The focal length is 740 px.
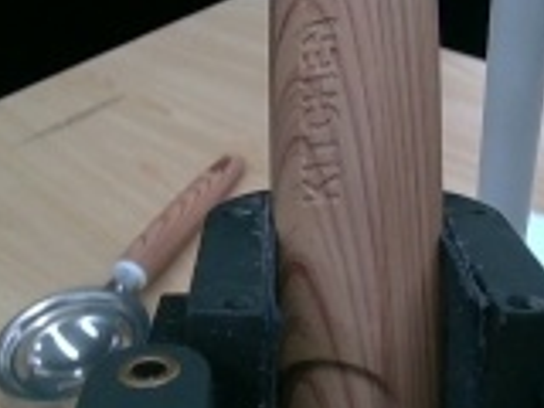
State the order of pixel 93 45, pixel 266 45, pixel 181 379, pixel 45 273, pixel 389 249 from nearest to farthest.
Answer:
pixel 181 379, pixel 389 249, pixel 45 273, pixel 266 45, pixel 93 45

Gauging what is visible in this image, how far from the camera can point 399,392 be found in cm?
8.8

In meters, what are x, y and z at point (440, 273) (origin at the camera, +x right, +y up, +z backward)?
(0.021, -0.009, -0.092)

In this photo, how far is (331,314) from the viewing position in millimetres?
89

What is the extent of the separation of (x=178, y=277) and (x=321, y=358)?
0.304 meters

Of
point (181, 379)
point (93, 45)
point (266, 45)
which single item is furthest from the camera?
point (93, 45)

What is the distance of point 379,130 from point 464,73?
47.1 centimetres

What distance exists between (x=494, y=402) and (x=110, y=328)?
286mm

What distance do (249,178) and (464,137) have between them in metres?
0.140

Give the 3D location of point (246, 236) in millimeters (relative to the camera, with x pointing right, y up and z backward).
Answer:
(-3, -4, -92)

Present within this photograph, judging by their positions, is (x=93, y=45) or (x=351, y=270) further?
(x=93, y=45)

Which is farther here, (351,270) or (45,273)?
(45,273)

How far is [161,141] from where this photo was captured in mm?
500

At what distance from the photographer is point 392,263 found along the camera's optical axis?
9.0 centimetres

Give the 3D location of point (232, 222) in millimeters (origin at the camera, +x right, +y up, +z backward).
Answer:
(-5, -2, -96)

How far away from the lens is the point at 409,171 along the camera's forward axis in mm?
92

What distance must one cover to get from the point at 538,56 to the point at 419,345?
0.159 metres

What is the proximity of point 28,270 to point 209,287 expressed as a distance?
0.348 metres

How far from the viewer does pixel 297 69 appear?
0.315 feet

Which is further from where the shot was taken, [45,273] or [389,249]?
[45,273]

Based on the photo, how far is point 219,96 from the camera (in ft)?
1.780

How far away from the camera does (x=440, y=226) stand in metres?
0.094

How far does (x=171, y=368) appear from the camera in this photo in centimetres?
7.2
